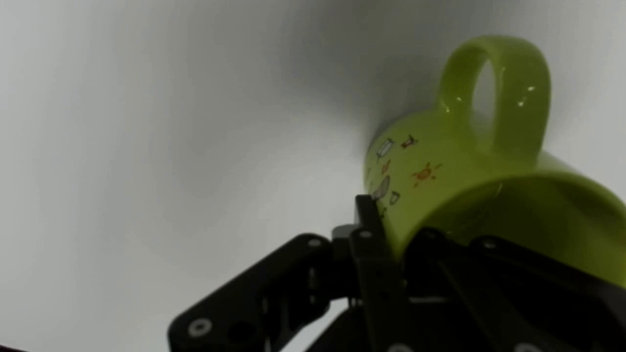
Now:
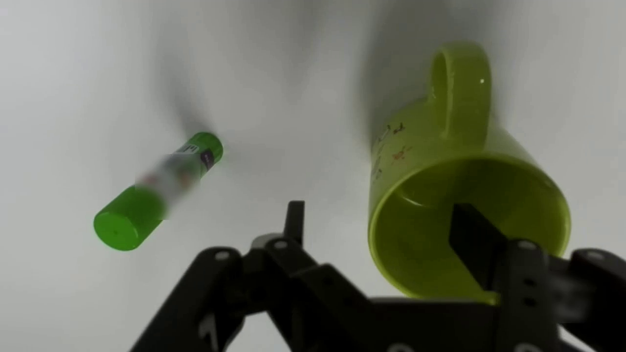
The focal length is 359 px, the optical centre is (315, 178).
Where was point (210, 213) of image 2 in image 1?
out of view
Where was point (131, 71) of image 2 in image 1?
out of view
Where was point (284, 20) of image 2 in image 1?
out of view
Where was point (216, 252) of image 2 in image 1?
on the gripper
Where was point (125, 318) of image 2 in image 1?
out of view
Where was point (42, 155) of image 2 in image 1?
out of view
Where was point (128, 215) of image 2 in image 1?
moved
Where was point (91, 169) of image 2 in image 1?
out of view
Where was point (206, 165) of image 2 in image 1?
out of view
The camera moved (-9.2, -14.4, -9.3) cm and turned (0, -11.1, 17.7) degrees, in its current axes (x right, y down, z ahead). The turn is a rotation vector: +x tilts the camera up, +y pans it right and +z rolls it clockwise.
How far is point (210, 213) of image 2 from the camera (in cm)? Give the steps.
In image 1: out of view, so can't triangulate
Depth ≈ 30.4 cm
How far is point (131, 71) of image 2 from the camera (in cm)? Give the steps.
In image 1: out of view, so can't triangulate
Depth ≈ 25.6 cm
